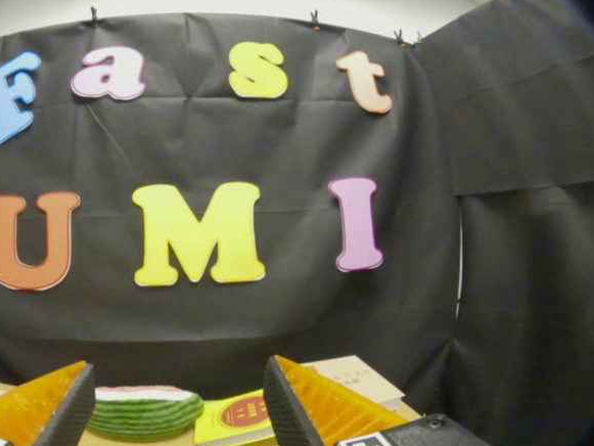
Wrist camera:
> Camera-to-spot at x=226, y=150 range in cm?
91.1
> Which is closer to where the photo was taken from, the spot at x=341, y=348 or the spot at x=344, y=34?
spot at x=341, y=348
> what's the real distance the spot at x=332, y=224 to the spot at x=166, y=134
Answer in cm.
55.6
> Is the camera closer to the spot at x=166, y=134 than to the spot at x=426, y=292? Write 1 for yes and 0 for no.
1
